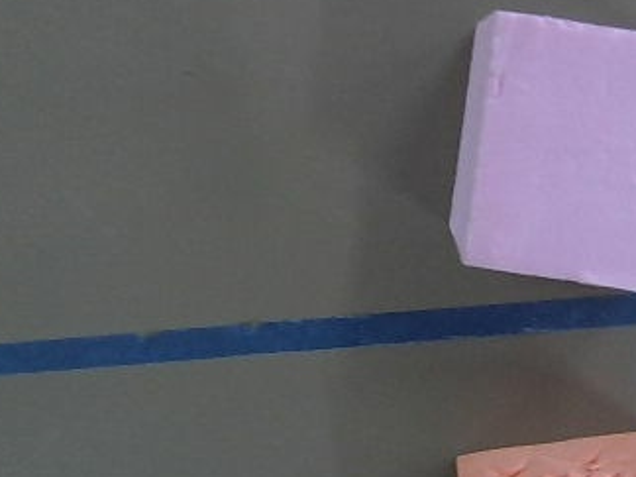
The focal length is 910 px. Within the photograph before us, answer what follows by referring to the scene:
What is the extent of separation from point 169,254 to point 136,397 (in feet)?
0.15

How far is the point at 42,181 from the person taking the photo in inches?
10.86

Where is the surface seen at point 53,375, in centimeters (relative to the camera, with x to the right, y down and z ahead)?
(-7.8, 4.0, 28.4)

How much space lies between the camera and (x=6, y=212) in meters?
0.28

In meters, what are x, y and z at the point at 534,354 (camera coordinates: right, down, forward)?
(0.065, 0.035, 0.272)

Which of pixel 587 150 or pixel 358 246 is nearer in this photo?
pixel 587 150

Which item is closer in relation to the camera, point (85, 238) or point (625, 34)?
point (625, 34)

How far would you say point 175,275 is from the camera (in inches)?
10.92

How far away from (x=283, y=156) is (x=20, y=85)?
0.258ft

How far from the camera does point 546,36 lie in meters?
0.20

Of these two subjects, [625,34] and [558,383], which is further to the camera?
[558,383]

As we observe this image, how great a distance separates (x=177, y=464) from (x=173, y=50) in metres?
0.12

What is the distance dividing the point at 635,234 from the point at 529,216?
2.5 centimetres

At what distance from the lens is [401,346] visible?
274mm

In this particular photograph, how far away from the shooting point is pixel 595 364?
0.889 feet

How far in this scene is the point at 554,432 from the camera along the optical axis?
10.82 inches

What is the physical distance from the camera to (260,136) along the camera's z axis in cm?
26.9

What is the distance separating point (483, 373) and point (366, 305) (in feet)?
0.13

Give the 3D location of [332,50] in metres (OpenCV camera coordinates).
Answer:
(0.004, -0.055, 0.263)

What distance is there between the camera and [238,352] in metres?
0.28

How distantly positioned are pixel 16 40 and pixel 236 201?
0.08 meters
